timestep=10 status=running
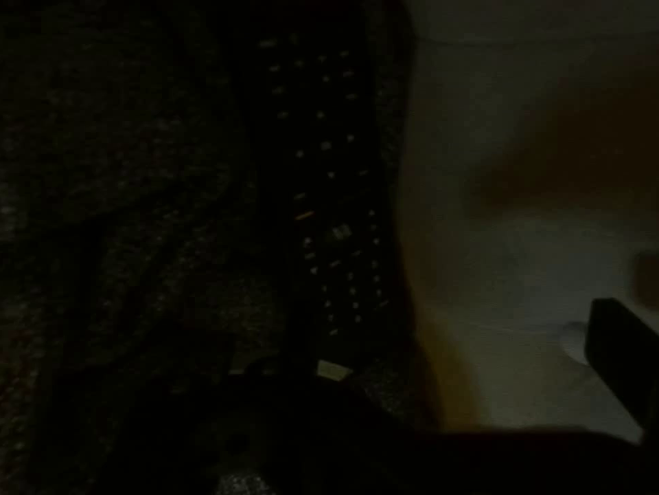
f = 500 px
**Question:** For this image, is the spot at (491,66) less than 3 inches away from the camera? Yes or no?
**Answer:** no

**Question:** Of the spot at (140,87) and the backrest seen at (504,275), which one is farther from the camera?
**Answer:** the backrest seen at (504,275)

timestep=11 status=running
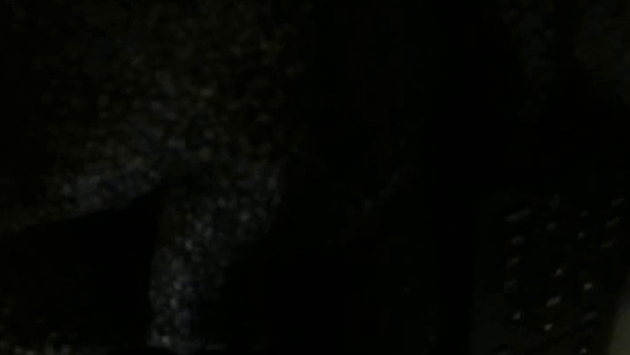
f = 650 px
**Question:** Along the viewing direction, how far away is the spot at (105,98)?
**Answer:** 4.4 inches

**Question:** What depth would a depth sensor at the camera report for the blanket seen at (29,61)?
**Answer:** 4.2 inches

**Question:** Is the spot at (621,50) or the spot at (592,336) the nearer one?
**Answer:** the spot at (621,50)

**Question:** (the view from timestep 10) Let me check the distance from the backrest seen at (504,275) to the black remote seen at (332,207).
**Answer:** 3.2 inches

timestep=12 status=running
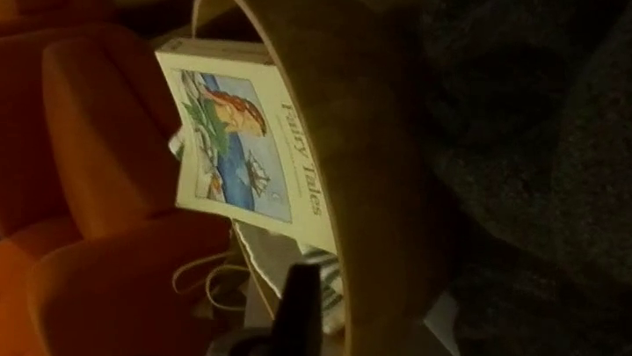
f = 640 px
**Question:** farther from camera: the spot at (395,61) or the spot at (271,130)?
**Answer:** the spot at (271,130)

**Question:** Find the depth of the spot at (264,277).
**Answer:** 20.6 inches

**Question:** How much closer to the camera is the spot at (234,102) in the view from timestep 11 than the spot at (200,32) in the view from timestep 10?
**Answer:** 2.1 inches

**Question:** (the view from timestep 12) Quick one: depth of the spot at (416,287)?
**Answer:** 14.7 inches

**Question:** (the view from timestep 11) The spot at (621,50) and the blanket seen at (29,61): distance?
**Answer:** 4.6 inches

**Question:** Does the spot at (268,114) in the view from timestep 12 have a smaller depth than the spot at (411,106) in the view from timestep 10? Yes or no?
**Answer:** no

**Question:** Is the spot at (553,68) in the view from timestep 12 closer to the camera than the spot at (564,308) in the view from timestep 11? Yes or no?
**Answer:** no

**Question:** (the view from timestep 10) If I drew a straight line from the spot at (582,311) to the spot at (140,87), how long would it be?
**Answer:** 7.3 inches

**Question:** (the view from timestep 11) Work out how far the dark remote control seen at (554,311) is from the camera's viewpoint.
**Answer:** 6.9 inches

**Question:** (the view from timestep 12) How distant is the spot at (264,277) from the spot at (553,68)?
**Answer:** 12.7 inches

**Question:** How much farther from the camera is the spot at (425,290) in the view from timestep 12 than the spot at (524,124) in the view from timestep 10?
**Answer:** 8.0 inches

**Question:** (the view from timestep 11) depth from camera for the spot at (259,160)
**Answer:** 4.6 inches

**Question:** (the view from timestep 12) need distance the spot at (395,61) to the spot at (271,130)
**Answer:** 4.1 inches

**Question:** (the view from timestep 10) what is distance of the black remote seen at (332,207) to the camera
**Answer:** 8.5 inches

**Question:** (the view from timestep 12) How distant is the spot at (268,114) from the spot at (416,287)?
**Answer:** 5.6 inches

